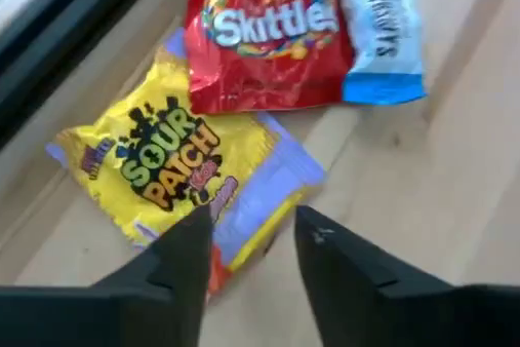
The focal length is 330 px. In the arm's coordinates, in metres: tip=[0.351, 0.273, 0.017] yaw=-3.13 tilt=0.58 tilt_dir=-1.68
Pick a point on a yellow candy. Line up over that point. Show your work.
Yellow candy: pixel (173, 178)
Where the gripper would land: (247, 226)
Offset right in the picture ≈ -0.030 m
Offset up in the picture ≈ 0.017 m
Picture right, in the arm's axes = (cos(yaw), sin(yaw)) = (cos(-3.13), sin(-3.13)) = (-1.000, -0.012)
Picture up, in the arm's axes = (-sin(yaw), cos(yaw)) = (0.012, -1.000)
Move = offset right * picture right + offset up * picture up = -0.030 * (-1.000, -0.012) + 0.017 * (0.012, -1.000) = (0.030, -0.017) m
Goal = tip + move = (0.351, 0.273) + (0.030, -0.017) = (0.381, 0.256) m
Length of the move = sqrt(0.030^2 + (-0.017)^2) = 0.034 m
Lined up already (within 0.02 m)? 0.034 >= 0.02, so no
